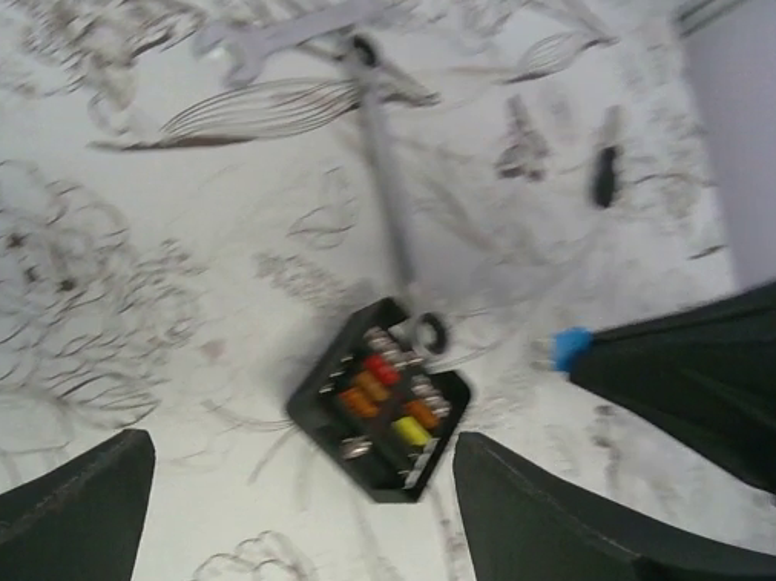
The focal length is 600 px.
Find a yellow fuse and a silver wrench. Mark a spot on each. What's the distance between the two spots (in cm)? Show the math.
Yellow fuse: at (416, 436), depth ≈ 33.4 cm
Silver wrench: at (252, 45), depth ≈ 36.4 cm
Offset in the image plane ≈ 25.3 cm
Depth offset = 36.4 - 33.4 = 3.0 cm
Straight-line distance = √(offset in the image plane² + depth offset²) = √(25.3² + 3.0²) = 25.5 cm
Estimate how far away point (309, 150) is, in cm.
37.7
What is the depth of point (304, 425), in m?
0.322
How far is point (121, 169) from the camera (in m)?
0.307
